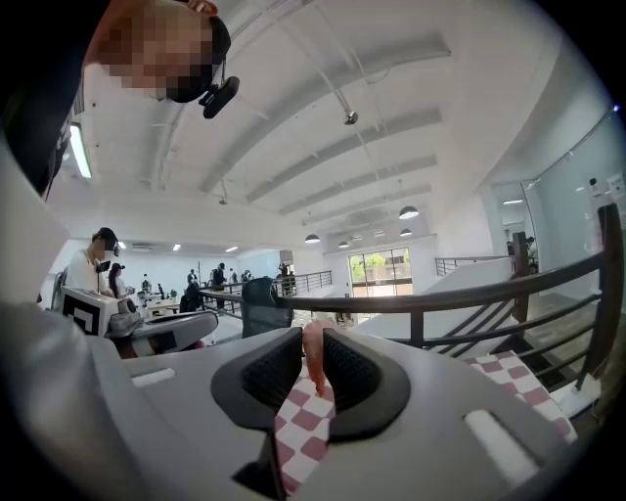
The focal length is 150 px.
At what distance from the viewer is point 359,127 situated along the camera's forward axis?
230.1 centimetres

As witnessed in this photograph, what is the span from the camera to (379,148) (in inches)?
109.76

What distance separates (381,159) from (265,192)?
3333mm

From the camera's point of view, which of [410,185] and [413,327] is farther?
[410,185]

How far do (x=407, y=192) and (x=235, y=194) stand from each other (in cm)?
573.1

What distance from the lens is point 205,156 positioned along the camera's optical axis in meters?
2.30

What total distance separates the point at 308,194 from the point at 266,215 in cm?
181.0

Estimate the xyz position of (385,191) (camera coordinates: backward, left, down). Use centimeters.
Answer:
(-457.9, -254.7, -221.7)

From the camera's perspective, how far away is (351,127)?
2.31 m

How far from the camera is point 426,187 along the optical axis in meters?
4.09

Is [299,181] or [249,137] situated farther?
[299,181]

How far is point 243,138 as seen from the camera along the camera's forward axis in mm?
2178

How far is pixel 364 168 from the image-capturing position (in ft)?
11.85

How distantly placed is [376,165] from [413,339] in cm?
420.0

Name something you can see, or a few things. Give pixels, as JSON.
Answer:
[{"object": "shrimp", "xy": [316, 358]}]

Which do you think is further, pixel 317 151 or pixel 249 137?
pixel 317 151

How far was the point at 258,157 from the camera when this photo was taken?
2.81 metres

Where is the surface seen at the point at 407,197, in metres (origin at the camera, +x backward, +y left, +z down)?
(-4.567, -3.407, -2.084)
